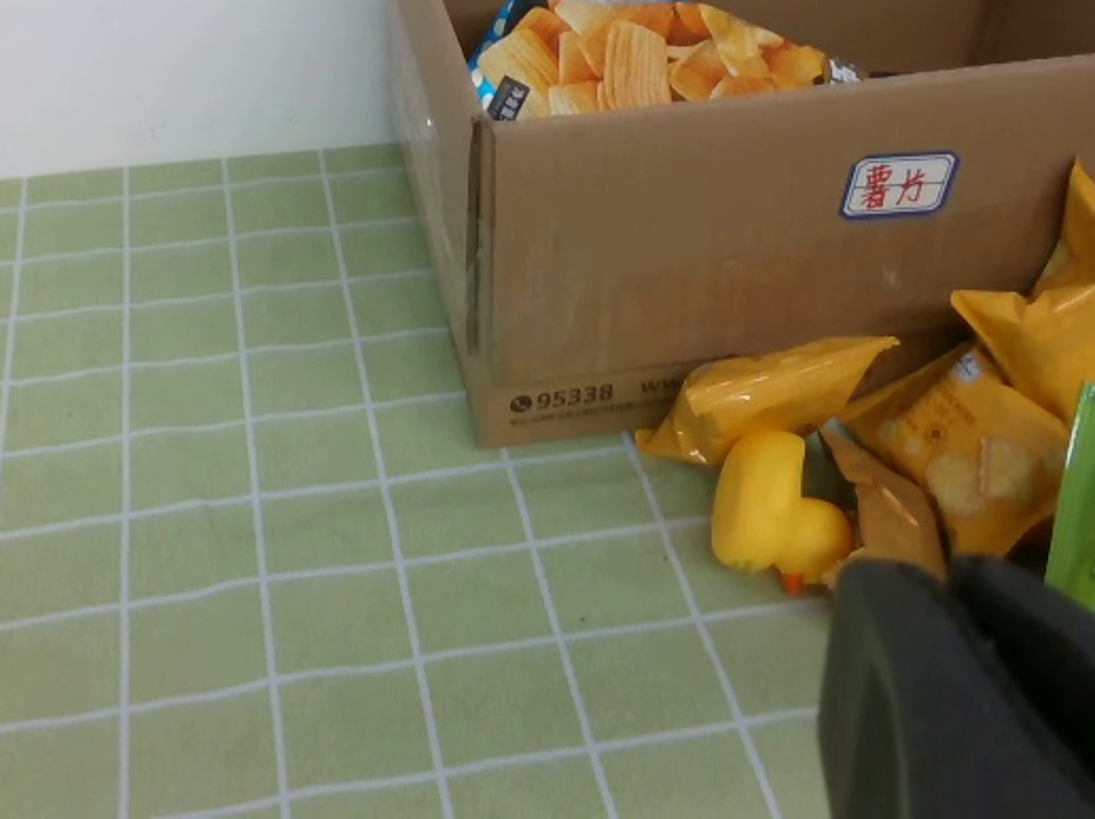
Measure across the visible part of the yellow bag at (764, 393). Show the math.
Physical size ≈ 10.4 cm
Edge pixels: (638, 444), (896, 342)
Size in the image = sqrt((896 - 638)^2 + (444 - 342)^2) = 277 px
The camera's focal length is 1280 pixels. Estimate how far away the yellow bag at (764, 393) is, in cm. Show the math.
Depth = focal length * physical size / size in the image = 1280 * 10.4 / 277 = 48.1 cm
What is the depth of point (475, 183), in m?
0.418
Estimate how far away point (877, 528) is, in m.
0.433
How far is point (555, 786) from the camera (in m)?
0.395
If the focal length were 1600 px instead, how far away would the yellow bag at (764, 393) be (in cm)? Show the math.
Depth = focal length * physical size / size in the image = 1600 * 10.4 / 277 = 60.1 cm
